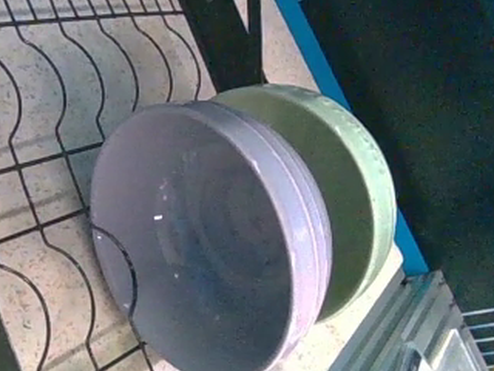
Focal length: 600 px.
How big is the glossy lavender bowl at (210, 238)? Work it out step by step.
Real size ≈ 14.6 cm
Edge pixels: (128, 119), (292, 347)
Apparent size = sqrt((292 - 128)^2 + (347 - 119)^2) = 281 px
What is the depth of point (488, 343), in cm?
71.7
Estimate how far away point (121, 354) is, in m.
0.384
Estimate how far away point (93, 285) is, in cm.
38.7
